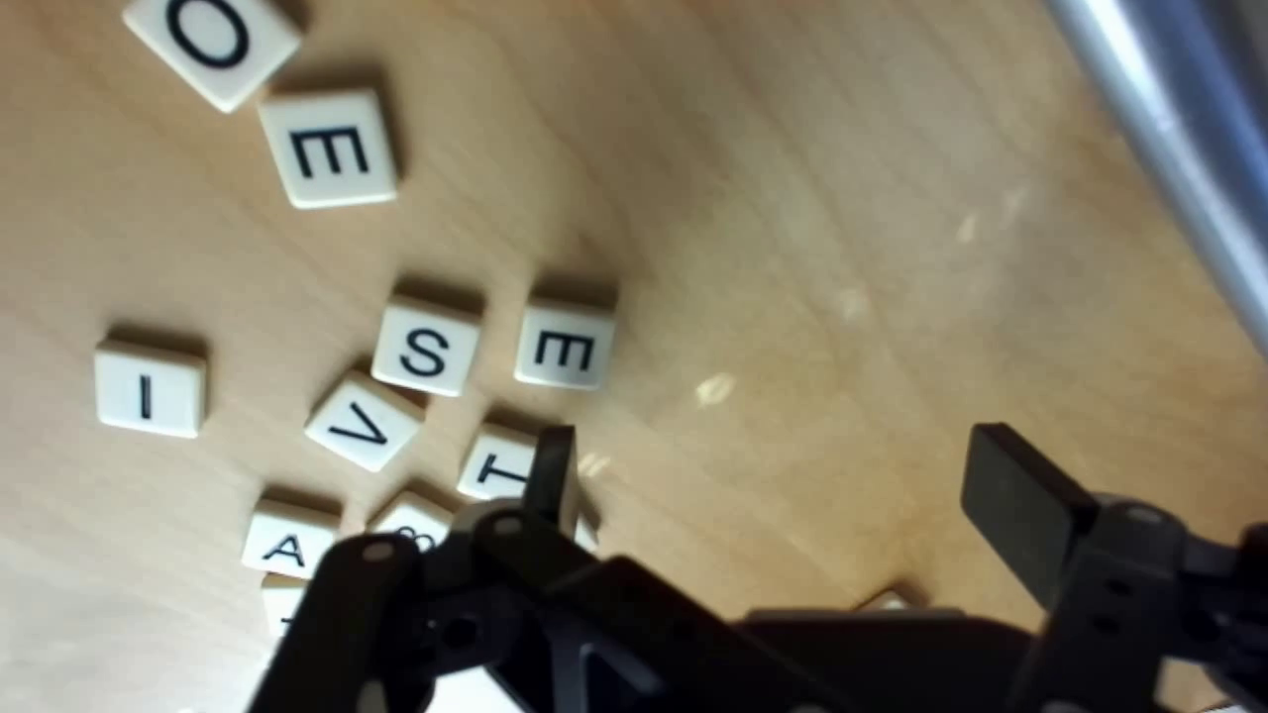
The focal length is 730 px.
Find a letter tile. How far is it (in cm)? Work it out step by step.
Location: (426, 348)
Opposite edges: (378, 335), (472, 359)
Span in the image = sqrt((472 - 378)^2 + (359 - 335)^2) = 97 px
Physical span ≈ 1.9 cm
Depth = focal length * physical span / span in the image = 730 * 1.9 / 97 = 14.3 cm
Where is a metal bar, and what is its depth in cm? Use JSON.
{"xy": [1169, 149], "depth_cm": 12.5}
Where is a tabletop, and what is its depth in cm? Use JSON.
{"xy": [753, 249], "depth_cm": 14.5}
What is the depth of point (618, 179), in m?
0.134
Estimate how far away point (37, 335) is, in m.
0.137
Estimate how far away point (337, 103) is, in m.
0.118
